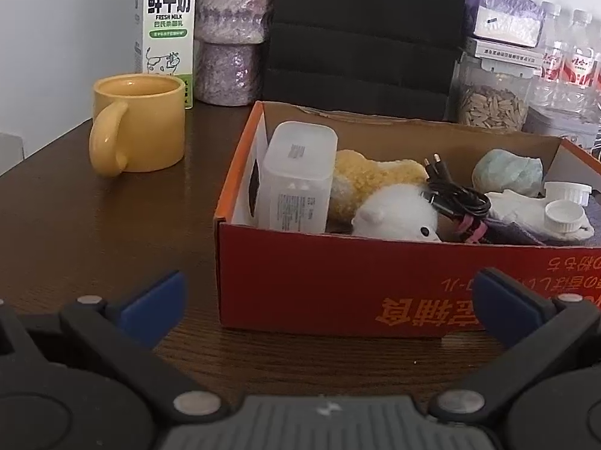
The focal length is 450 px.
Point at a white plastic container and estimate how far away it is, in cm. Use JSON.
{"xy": [297, 175], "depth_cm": 25.0}
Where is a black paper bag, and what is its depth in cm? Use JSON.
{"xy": [370, 1], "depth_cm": 56.8}
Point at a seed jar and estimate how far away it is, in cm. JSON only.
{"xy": [493, 97], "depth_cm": 59.1}
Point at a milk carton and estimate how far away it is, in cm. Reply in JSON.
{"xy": [168, 19], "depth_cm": 53.6}
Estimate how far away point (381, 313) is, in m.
0.233
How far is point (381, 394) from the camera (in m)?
0.207
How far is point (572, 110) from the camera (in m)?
0.650
